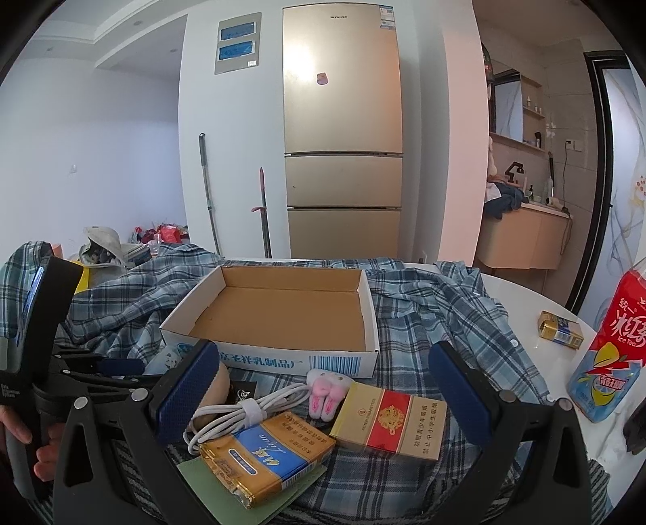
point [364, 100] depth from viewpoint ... 87 cm.
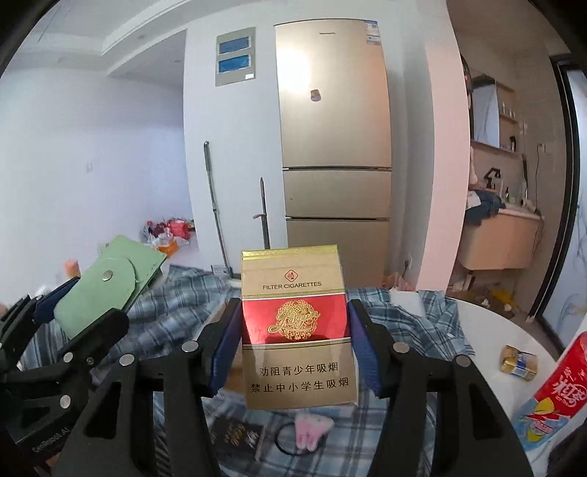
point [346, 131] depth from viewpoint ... 91 cm.
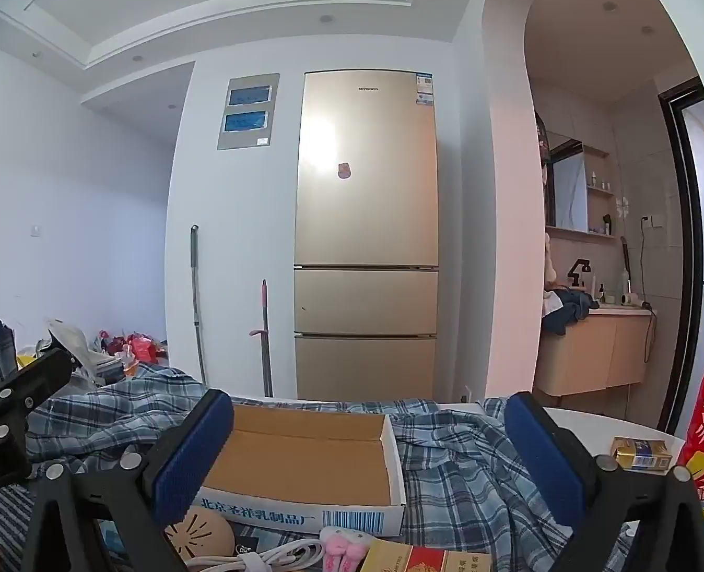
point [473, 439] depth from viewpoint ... 34 cm.
